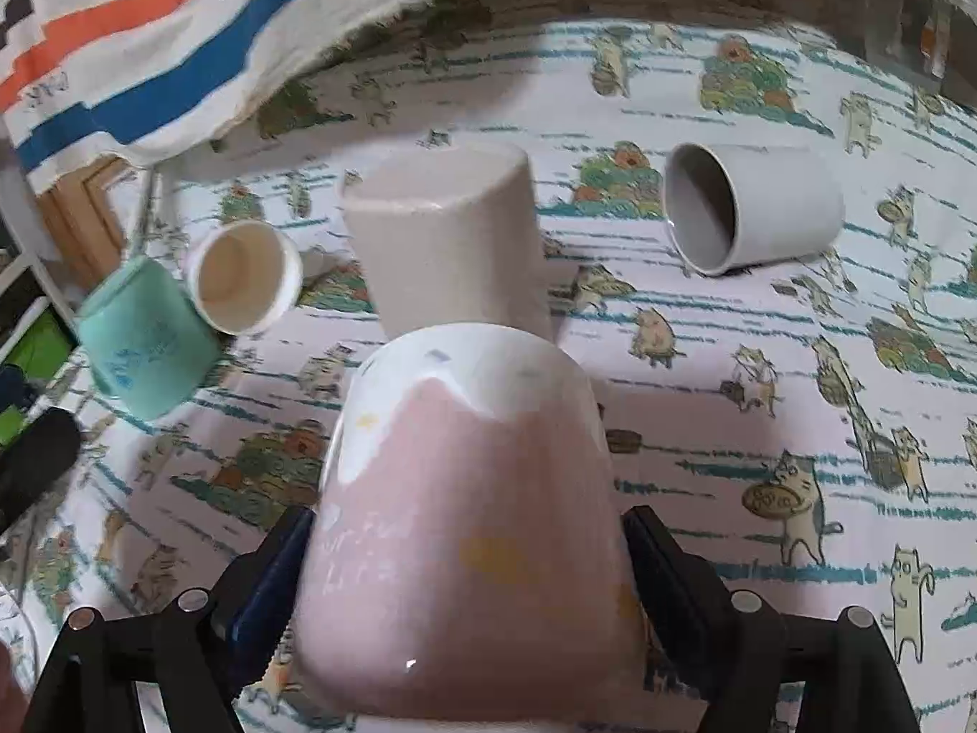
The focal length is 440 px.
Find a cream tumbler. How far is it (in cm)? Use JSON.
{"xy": [444, 225], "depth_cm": 13.3}
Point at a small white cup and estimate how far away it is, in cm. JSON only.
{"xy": [245, 270], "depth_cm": 28.1}
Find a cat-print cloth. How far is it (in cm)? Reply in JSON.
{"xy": [831, 426], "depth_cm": 15.4}
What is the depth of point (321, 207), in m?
0.391
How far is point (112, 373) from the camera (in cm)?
21.8
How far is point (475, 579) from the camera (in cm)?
6.4
